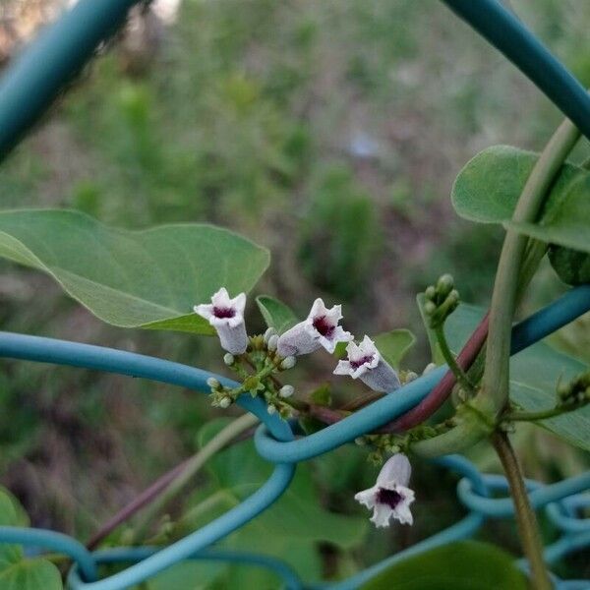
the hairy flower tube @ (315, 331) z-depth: 0.164 meters
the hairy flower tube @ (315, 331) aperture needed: 0.006 meters
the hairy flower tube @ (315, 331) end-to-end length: 0.011 meters
